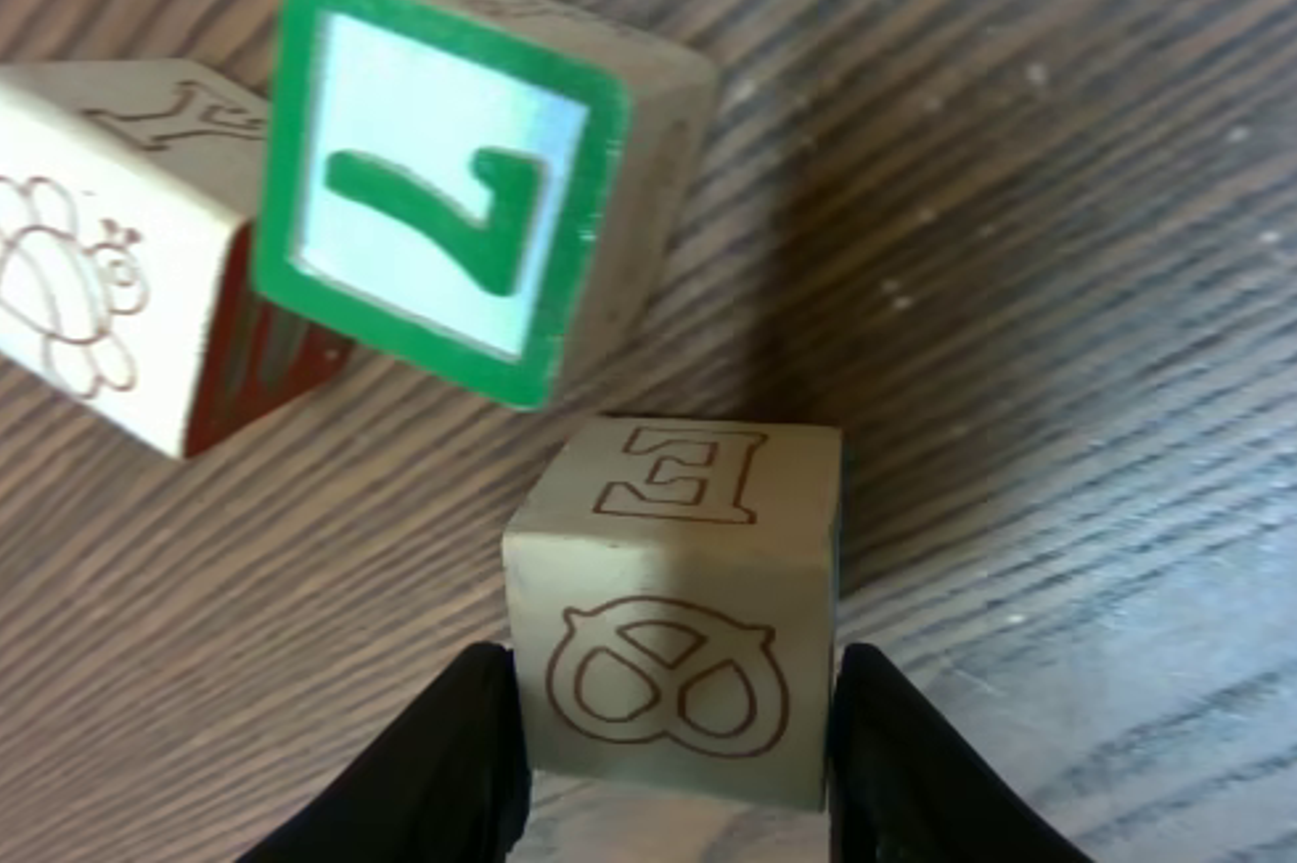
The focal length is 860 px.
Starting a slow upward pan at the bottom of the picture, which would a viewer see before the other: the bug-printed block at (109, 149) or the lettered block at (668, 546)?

The lettered block.

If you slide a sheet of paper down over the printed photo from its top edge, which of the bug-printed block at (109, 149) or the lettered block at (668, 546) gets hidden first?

The bug-printed block.

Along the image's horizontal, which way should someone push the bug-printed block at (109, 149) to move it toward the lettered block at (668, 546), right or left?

Right.

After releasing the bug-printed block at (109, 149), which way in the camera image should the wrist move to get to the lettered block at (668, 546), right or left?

Right.

